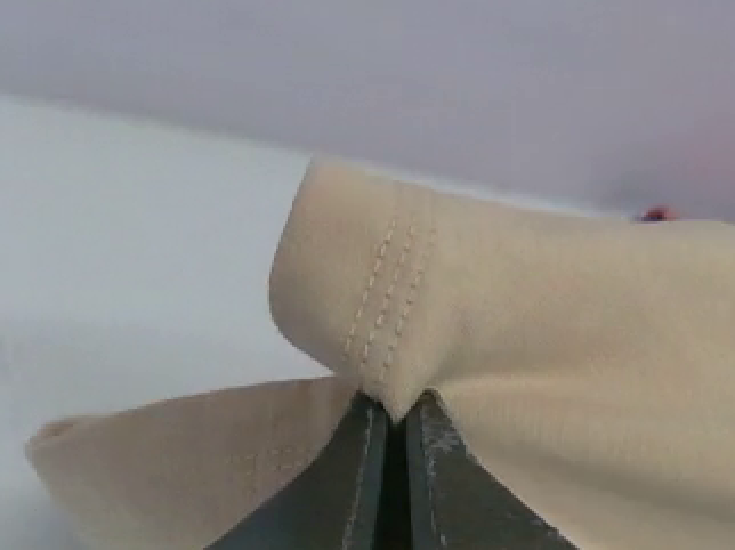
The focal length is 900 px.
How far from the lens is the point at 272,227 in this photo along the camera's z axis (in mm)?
690

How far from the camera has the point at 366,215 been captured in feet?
0.47

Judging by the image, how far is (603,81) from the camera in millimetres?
742

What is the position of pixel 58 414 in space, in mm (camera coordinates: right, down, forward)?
(-182, 82, 532)

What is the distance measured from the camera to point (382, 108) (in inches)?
29.10

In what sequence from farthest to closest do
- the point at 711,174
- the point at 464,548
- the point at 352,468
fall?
1. the point at 711,174
2. the point at 352,468
3. the point at 464,548

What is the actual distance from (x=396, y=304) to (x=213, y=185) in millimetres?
568

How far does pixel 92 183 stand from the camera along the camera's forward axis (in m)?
0.65

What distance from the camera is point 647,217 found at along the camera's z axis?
2.998ft

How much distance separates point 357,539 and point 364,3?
606 millimetres

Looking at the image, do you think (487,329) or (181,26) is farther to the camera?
(181,26)

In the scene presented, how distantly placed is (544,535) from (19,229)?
57.3cm

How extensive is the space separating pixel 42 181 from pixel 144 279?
10.1cm

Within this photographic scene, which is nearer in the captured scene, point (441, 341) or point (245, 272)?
point (441, 341)

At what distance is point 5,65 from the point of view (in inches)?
25.86

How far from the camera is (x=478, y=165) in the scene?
0.81 m

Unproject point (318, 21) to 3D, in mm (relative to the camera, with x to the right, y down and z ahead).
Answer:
(-35, -183, 658)

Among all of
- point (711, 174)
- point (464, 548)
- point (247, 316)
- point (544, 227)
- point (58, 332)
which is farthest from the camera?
point (711, 174)

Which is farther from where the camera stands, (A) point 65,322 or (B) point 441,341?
(A) point 65,322

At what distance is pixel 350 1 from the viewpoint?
25.41 inches

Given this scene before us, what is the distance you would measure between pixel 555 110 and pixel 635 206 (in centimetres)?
18.6

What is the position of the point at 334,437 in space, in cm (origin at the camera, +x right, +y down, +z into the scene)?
(-0.4, 2.1, 11.8)

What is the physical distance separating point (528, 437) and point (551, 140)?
67.2cm
